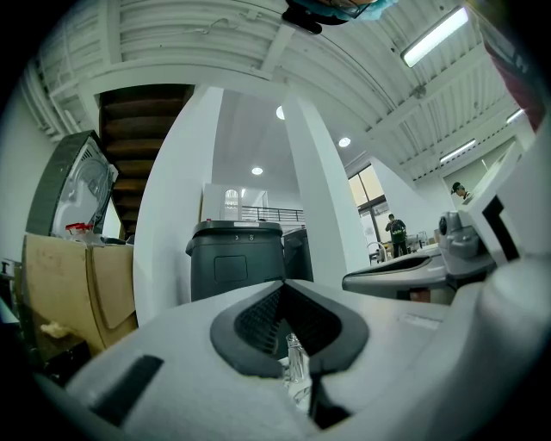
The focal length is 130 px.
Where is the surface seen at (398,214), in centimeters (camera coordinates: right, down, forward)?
(424.9, -14.8, 374.9)

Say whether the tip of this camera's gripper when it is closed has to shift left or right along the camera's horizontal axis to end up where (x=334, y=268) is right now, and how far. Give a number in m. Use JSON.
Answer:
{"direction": "right", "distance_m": 0.247}

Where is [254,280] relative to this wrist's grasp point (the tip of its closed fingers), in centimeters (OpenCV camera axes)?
(-13.6, 25.9, 51.4)

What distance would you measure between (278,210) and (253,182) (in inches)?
68.08

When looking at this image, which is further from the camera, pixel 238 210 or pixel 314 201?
pixel 238 210

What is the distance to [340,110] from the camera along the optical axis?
1.319 metres

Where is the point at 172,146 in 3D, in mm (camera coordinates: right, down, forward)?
(-592, -400, 551)

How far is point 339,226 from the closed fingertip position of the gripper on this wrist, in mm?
513

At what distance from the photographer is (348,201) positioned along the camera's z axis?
2.101 feet

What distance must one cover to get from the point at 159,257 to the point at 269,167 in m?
5.310

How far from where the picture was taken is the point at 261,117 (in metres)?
3.433

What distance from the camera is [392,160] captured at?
221.8 cm

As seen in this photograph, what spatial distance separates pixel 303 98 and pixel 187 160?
110.0 cm

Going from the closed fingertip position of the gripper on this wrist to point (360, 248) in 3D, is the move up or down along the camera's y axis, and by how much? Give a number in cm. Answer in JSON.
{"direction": "down", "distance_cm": 9.2}

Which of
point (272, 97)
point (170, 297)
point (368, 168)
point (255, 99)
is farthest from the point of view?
point (368, 168)

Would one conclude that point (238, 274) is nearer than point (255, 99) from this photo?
Yes

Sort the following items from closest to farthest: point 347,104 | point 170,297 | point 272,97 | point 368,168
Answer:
1. point 170,297
2. point 272,97
3. point 347,104
4. point 368,168

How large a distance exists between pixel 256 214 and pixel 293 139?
4668mm

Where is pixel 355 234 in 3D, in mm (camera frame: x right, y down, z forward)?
(370, 77, 589)

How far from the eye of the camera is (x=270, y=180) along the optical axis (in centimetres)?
588.1

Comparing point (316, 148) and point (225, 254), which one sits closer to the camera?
point (225, 254)

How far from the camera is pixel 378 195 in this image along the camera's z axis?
4.570m

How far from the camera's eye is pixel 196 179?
121.6 cm

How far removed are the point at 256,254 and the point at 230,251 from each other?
5.57 inches

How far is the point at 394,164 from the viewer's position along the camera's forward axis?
7.639 ft

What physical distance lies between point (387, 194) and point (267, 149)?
15.826 feet

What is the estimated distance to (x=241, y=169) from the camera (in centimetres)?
504.2
